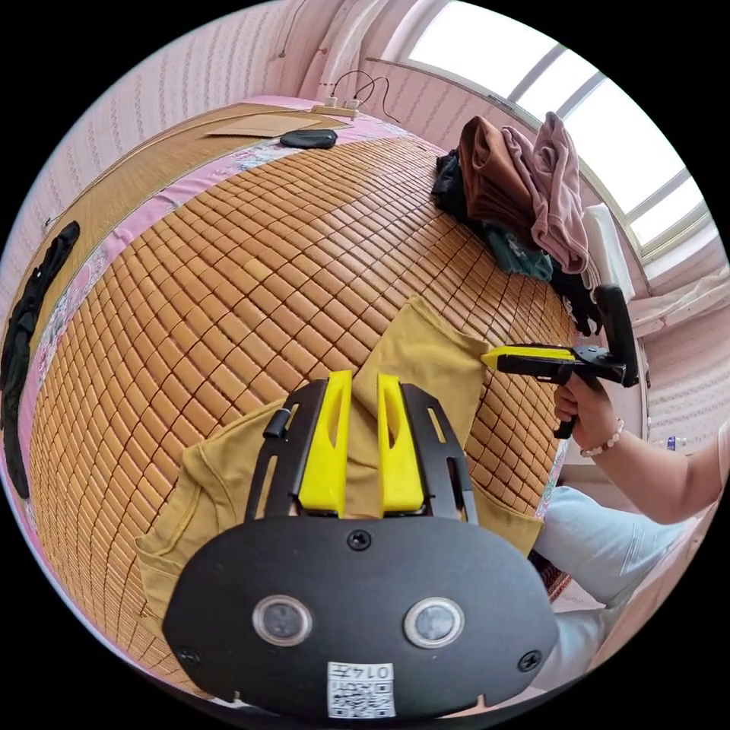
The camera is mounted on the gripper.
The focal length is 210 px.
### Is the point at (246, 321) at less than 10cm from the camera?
No.

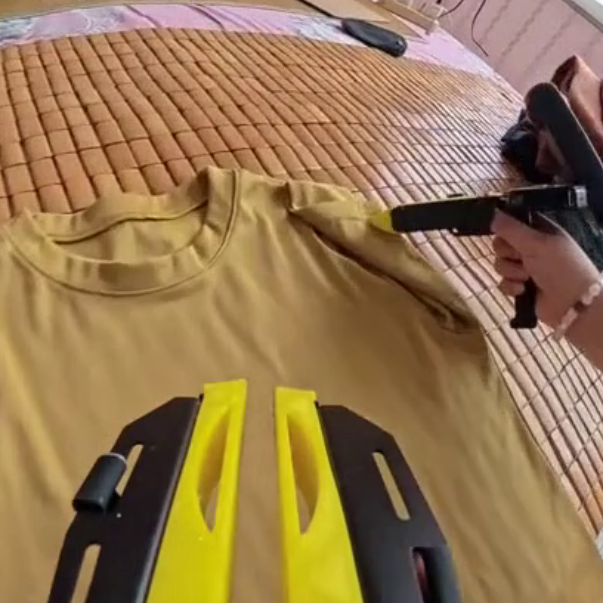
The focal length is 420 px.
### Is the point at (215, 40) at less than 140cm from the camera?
Yes.

